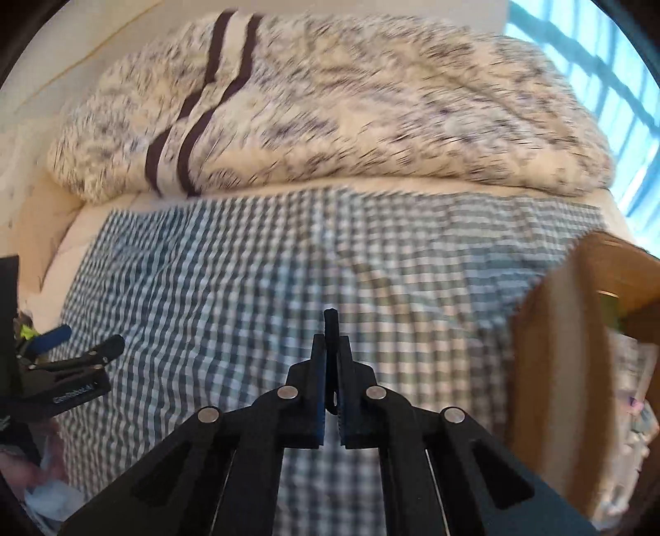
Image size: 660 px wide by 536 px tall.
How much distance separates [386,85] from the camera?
0.39 metres

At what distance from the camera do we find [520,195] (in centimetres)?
30.1

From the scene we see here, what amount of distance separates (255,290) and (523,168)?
430 millimetres

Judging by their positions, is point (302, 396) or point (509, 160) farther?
point (509, 160)

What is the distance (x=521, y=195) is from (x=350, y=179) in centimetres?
27.6

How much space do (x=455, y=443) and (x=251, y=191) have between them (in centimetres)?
40.5

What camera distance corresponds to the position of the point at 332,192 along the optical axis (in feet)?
1.07

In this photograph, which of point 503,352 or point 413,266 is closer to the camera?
point 503,352

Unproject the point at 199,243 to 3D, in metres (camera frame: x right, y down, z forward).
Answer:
(-0.191, -0.049, 0.335)

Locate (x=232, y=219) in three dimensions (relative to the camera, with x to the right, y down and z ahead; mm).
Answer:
(-143, -83, 346)

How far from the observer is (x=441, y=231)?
29.2 centimetres

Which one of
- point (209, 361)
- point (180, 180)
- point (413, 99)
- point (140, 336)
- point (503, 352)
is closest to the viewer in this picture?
point (503, 352)

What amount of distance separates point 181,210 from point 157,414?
12.81 inches

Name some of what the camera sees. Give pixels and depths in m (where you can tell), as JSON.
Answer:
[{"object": "black hair tie", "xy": [330, 322]}, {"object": "brown cardboard box", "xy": [578, 313]}, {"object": "window", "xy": [597, 62]}, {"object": "blue-and-white checked cloth", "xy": [247, 288], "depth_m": 0.280}]

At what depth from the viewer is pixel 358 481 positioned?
0.545 feet

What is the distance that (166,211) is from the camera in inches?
14.91

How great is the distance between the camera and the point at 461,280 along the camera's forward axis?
25.6cm

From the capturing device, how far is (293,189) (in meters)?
0.37
